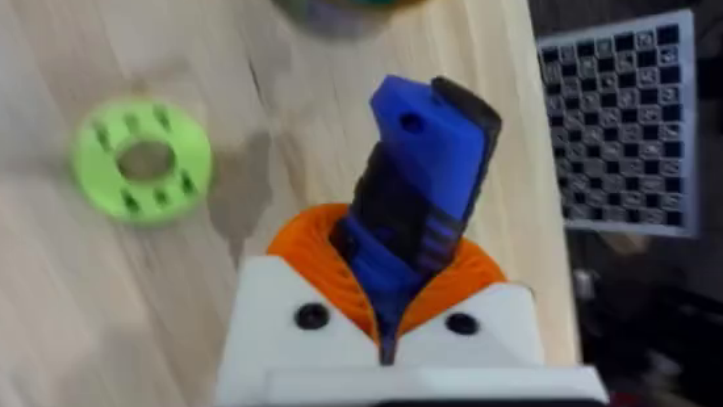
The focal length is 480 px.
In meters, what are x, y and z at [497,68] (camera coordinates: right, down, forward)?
(0.145, -0.144, 0.505)

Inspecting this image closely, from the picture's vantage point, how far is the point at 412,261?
0.155 meters

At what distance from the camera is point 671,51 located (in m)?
1.273

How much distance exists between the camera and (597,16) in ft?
6.477

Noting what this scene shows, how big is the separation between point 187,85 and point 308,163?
4.49 inches

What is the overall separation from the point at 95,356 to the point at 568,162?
4.736ft

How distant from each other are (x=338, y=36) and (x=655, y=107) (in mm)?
1250

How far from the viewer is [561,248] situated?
0.597 meters

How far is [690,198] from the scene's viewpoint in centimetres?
135.8

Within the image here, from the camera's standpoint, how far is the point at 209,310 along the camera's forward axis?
0.391 m

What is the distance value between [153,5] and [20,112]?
114 millimetres

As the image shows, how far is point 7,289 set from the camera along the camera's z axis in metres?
0.322

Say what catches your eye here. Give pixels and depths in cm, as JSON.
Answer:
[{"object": "green disc", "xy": [142, 159], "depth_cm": 34.9}]

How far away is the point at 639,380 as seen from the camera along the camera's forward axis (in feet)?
6.515

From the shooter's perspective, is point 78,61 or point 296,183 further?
point 296,183

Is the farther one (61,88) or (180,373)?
(180,373)

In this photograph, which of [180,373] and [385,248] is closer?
[385,248]

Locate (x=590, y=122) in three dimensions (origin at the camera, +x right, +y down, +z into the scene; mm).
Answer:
(699, -247, 1449)
